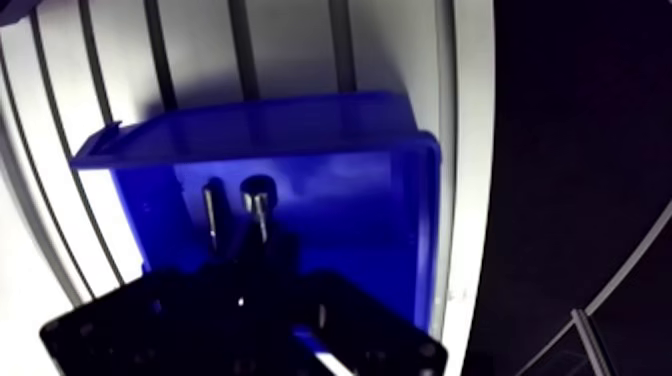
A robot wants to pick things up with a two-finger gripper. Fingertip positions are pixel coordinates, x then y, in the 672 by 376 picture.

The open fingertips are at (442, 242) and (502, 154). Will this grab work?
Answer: No

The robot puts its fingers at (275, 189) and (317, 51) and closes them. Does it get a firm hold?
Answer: Yes

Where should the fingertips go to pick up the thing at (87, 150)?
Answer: [[253, 165], [280, 84]]

